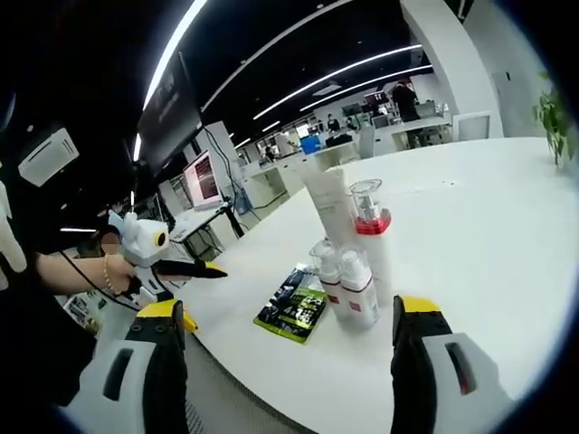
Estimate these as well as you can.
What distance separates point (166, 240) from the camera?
Close to 0.279 metres.
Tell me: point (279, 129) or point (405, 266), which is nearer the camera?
The closer one is point (405, 266).
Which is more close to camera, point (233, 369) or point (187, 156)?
Point (233, 369) is closer.
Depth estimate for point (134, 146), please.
The depth is 2.736 metres.
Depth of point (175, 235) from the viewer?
Somewhere near 0.696 metres.
